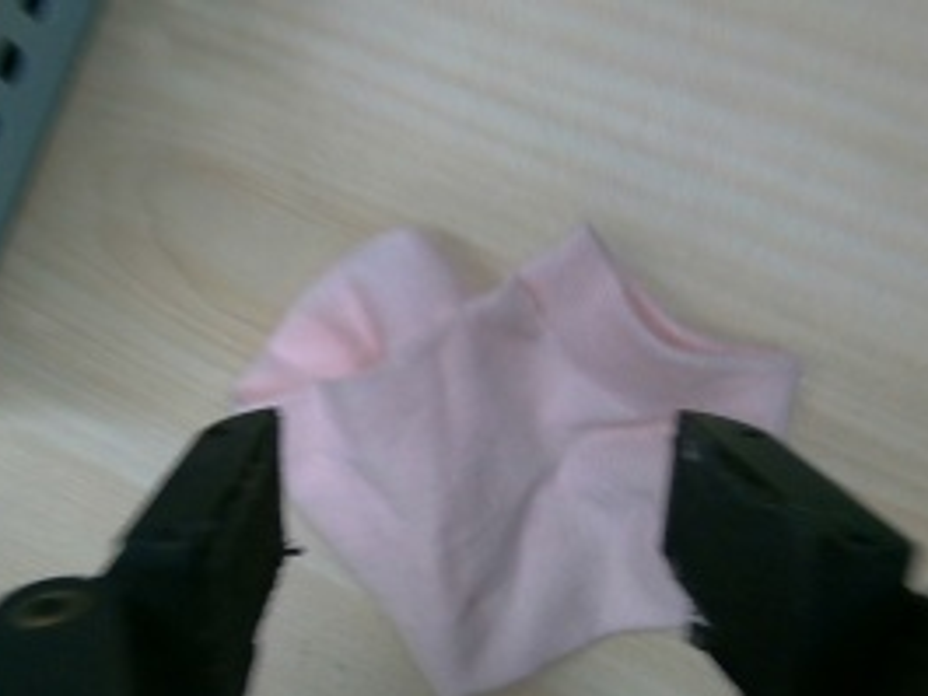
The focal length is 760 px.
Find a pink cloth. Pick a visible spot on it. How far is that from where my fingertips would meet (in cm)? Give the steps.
Where the fingertips would meet: at (468, 463), depth ~ 11.2 cm
Pink cloth: at (478, 410), depth ~ 17.2 cm
Ahead = object depth - fingertip depth = 17.2 - 11.2 = 6.0 cm
Right of the fingertips ~ 0.7 cm
Down from the fingertips ~ -0.8 cm
Distance = sqrt(ahead**2 + right**2 + down**2) = sqrt(6.0**2 + 0.7**2 + (-0.8)**2) = 6.1 cm
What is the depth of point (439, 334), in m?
0.17
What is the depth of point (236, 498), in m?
0.08
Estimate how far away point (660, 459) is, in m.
0.17
